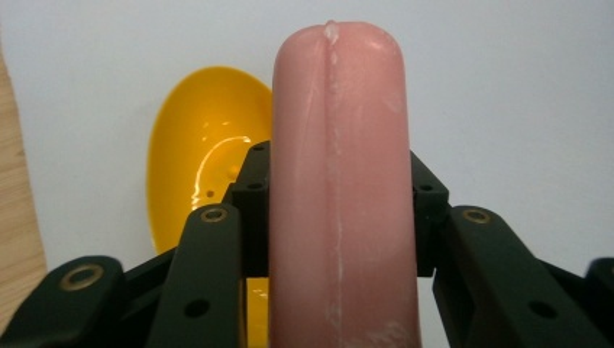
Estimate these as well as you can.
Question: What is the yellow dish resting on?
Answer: A white surface

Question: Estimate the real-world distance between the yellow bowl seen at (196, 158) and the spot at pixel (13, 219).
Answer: 12 cm.

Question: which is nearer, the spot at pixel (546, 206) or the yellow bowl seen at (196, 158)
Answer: The yellow bowl seen at (196, 158).

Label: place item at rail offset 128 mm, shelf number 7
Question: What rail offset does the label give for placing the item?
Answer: 128 mm

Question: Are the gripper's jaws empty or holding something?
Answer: The jaws are holding something.

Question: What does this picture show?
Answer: A dark gripper holds a smooth pink rounded bar above a white surface, with a yellow oval dish partly hidden behind it.

